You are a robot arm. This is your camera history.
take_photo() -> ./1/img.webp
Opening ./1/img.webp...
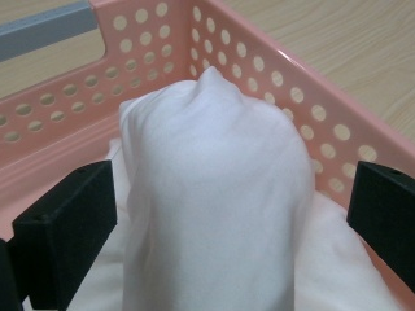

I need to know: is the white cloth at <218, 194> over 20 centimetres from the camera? no
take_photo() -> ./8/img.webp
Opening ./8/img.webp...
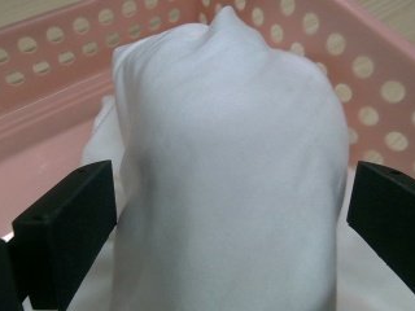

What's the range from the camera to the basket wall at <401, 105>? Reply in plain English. Somewhere near 10.9 centimetres.
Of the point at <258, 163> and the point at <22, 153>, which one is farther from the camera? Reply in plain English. My answer is the point at <22, 153>.
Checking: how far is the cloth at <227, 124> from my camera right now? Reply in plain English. Close to 8.4 centimetres.
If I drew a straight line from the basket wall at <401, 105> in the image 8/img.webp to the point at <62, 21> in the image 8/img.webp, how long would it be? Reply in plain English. Estimated: 16.8 centimetres.
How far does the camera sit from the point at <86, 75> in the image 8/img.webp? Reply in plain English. Around 18.2 centimetres.
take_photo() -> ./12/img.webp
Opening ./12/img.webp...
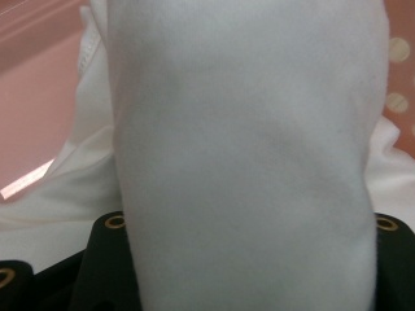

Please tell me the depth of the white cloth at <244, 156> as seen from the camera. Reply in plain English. Looks like 5.5 centimetres.
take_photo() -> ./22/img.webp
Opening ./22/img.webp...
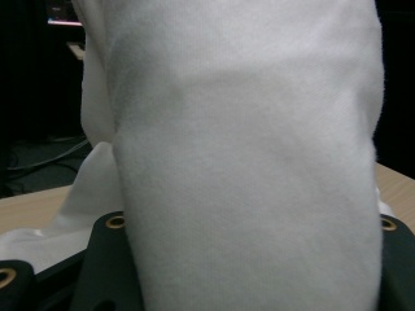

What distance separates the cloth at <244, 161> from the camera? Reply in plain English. It's 5.6 centimetres away.
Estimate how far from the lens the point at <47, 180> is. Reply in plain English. Around 172.2 centimetres.
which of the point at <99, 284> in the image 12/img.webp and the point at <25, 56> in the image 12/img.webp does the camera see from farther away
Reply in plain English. The point at <25, 56> in the image 12/img.webp is the farther one.
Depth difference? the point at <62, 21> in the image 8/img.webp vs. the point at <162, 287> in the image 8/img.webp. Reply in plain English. Roughly 8.2 centimetres.
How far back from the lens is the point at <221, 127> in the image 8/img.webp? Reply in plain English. Roughly 8.3 centimetres.
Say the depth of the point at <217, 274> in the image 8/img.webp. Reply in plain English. The camera is 6.5 centimetres from the point at <217, 274> in the image 8/img.webp.
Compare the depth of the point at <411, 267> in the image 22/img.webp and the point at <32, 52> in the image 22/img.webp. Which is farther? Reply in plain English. The point at <32, 52> in the image 22/img.webp is deeper.
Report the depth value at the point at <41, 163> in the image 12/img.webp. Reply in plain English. 12.2 centimetres from the camera.
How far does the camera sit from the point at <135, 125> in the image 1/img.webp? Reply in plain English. Maybe 13.8 centimetres.
